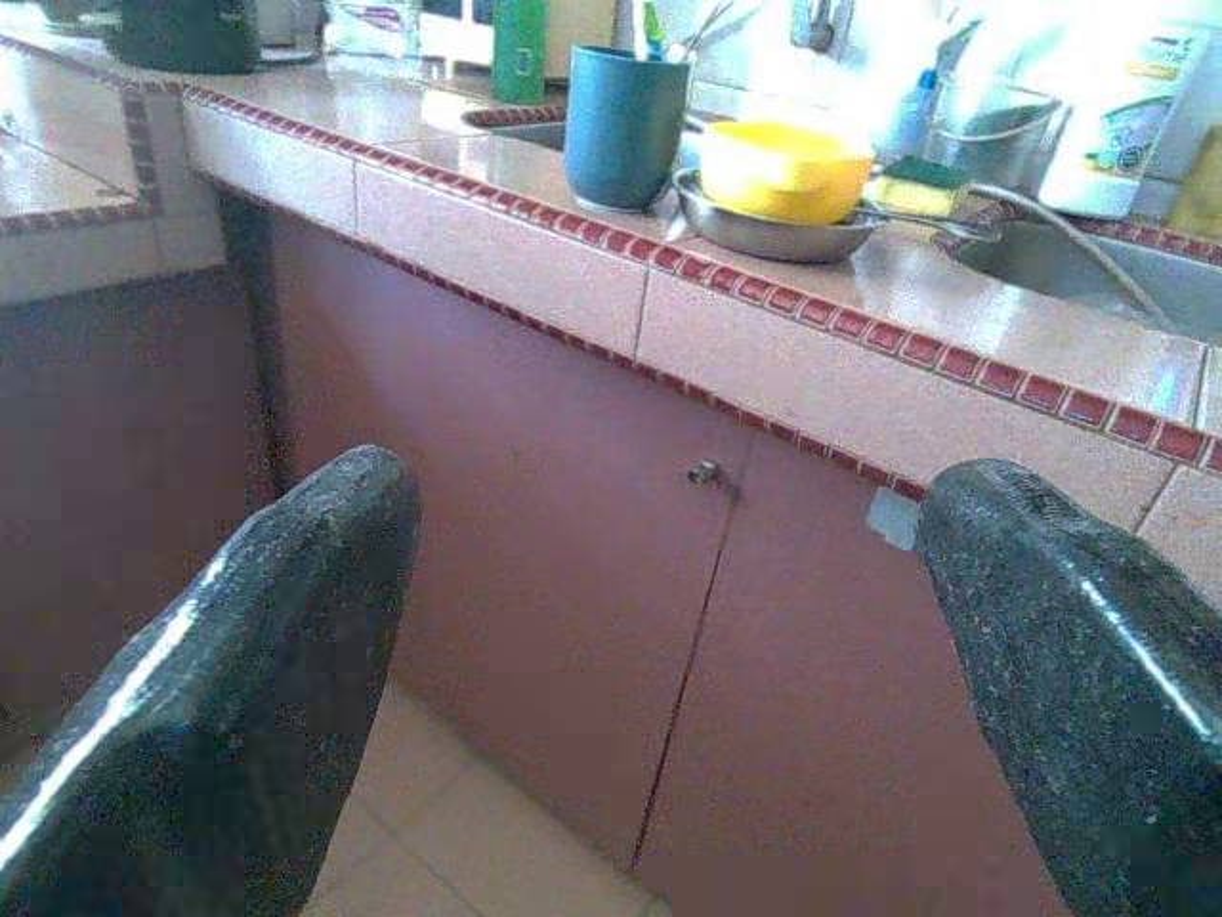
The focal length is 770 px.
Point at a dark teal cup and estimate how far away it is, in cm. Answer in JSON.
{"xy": [625, 100], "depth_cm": 47.0}
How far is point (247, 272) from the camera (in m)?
0.852
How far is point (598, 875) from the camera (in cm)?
84.5
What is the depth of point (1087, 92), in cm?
68.6
